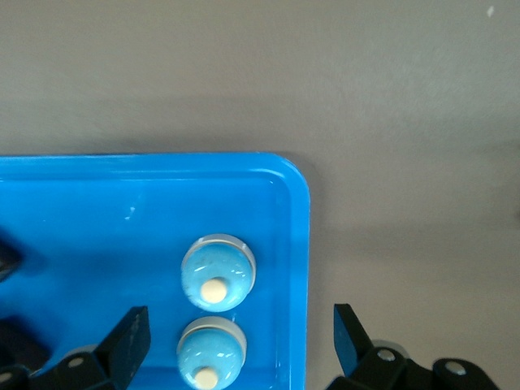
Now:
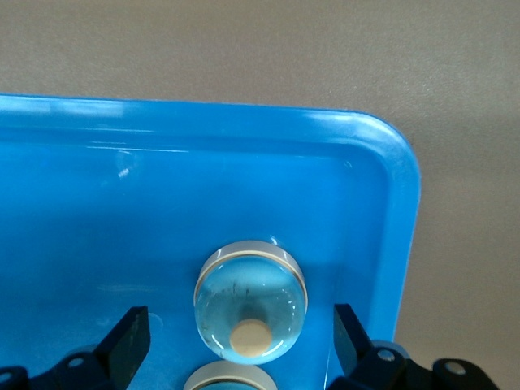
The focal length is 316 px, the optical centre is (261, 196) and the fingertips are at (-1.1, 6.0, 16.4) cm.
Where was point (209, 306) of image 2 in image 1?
[189, 274]
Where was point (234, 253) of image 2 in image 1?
[205, 241]
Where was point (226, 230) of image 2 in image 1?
[201, 227]
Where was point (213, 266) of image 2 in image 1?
[192, 249]
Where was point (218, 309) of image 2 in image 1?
[194, 275]
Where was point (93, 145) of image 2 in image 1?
[115, 179]
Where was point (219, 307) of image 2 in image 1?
[195, 273]
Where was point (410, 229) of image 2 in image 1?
[307, 222]
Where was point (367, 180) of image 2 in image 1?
[282, 193]
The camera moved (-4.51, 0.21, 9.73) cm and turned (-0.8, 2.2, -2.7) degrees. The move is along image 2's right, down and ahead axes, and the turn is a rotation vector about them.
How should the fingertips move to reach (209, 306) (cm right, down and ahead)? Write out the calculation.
Match in image 1: (189, 274)
Lens distortion: small
With the camera's turn undone = (189, 274) rotated by (0.8, -2.2, 2.7) degrees = (173, 266)
Shift in y = 266 - 306 = -40 px
Pixels from centre = 266 - 196 = 70 px
Depth = (focal length * move down - pixels from centre * move ahead) / shift = (316 * 0.21 - 70 * 9.73) / (-40) = (66.36 - 681.1) / (-40) = -614.74 / (-40) = 15.4 cm
Right of the camera = (x - centre x) * depth / focal length = (209 - 261) * 15.4 / 316 = -2.5 cm
Down from the camera = (y - centre y) * depth / focal length = (306 - 196) * 15.4 / 316 = 5.4 cm
From the fingertips = (right, down, depth) - fingertips = (-2.5, 5.4, 15.4) - (-1.1, 6.0, 16.4) = (-1.4, -0.6, -1.0) cm
Between the fingers? yes
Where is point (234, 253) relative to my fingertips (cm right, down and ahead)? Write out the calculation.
Match in image 1: (205, 241)
Lens distortion: small
With the camera's turn undone = (205, 241) rotated by (0.8, -2.2, 2.7) degrees = (191, 234)
Shift in x = 191 - 234 = -43 px
Pixels from centre = 191 - 261 = -70 px
Depth = (focal length * move right - pixels from centre * move ahead) / shift = (316 * (-4.51) - (-70) * 9.73) / (-43) = (-1425.16 - (-681.1)) / (-43) = -744.06 / (-43) = 17.3 cm
Right of the camera = (x - centre x) * depth / focal length = (234 - 261) * 17.3 / 316 = -1.5 cm
Down from the camera = (y - centre y) * depth / focal length = (253 - 196) * 17.3 / 316 = 3.1 cm
From the fingertips = (right, down, depth) - fingertips = (-1.5, 3.1, 17.3) - (-1.1, 6.0, 16.4) = (-0.4, -2.9, 0.9) cm
Between the fingers? no
